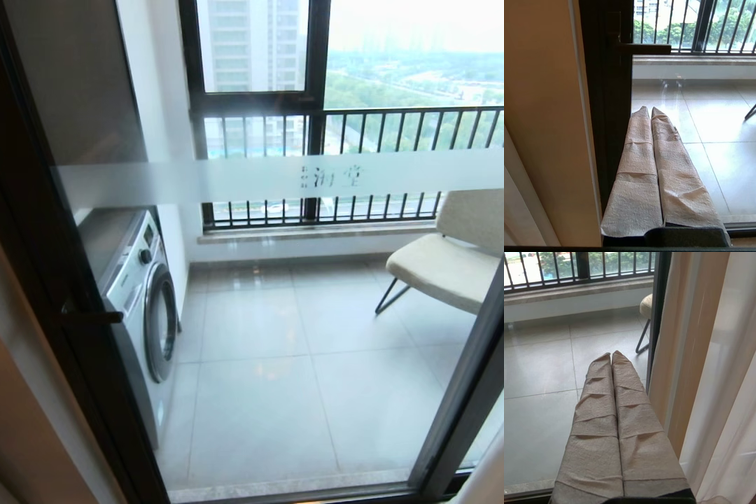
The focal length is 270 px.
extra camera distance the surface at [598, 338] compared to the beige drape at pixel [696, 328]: 151 centimeters
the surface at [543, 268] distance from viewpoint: 195 centimeters
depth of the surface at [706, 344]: 47 centimeters
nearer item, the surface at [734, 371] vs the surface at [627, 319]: The surface at [734, 371]
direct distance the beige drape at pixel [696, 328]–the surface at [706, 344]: 4 centimeters
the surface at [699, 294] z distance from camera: 40 centimeters
